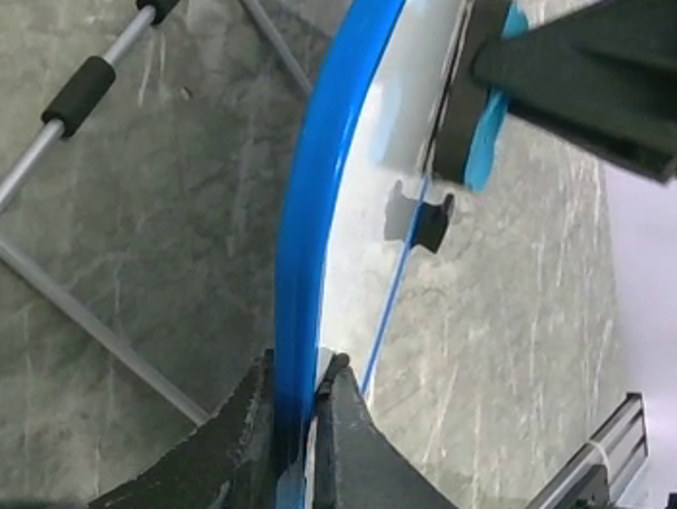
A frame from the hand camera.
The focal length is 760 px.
Q1. Tell me: point (481,373) or point (569,369), which is nearer the camera?
A1. Point (481,373)

Q2. Work out which of point (141,263) and point (454,294) is closer to the camera.
A2. Point (141,263)

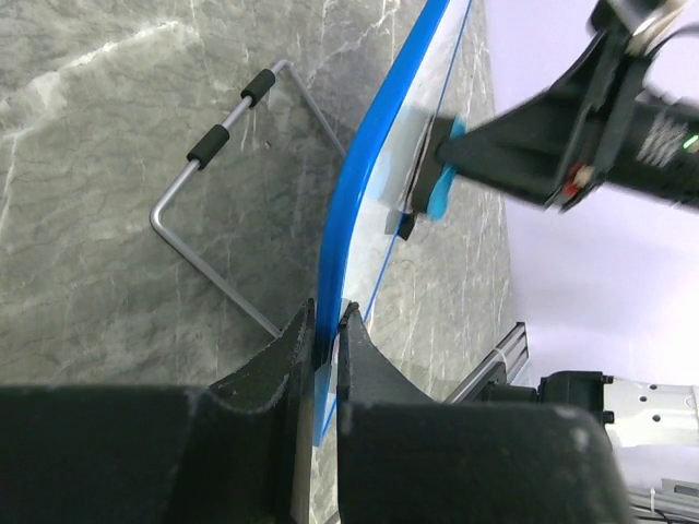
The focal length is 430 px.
Q3. Tell me: point (406,203) or point (568,402), which is nearer the camera?
A3. Point (406,203)

Q4. Work out which of point (288,493) and point (261,183) is closer to the camera.
A4. Point (288,493)

